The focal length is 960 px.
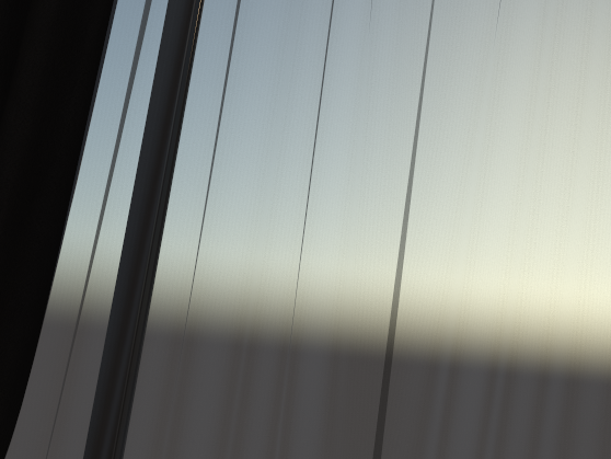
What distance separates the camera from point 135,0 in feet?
8.06

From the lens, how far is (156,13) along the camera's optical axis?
2.35 metres

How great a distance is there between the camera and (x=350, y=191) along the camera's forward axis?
2.13 meters

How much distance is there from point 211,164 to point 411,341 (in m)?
0.60

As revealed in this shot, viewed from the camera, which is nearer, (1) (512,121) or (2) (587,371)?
(2) (587,371)

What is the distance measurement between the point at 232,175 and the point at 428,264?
493mm

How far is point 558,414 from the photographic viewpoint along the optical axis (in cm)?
180

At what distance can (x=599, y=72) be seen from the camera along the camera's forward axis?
1.88m

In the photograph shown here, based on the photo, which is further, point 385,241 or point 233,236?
point 233,236

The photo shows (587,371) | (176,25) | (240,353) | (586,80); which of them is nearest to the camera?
(587,371)

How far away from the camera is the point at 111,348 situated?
2.29 m

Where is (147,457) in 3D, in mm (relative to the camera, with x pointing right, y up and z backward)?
(-330, -487, -2222)

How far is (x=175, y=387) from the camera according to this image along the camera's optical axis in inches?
85.0

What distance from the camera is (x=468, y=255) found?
190 centimetres

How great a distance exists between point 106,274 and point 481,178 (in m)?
0.89

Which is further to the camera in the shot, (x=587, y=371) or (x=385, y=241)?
(x=385, y=241)

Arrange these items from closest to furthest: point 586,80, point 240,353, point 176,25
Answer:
point 586,80, point 240,353, point 176,25

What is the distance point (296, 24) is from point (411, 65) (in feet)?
0.98

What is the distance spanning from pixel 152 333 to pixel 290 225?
1.26 feet

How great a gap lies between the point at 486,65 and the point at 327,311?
24.8 inches

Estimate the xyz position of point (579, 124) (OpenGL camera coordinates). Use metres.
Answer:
(0.56, 0.22, -1.95)

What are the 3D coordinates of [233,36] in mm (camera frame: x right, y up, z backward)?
(-160, 436, -2237)

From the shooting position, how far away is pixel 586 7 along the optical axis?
6.50 ft
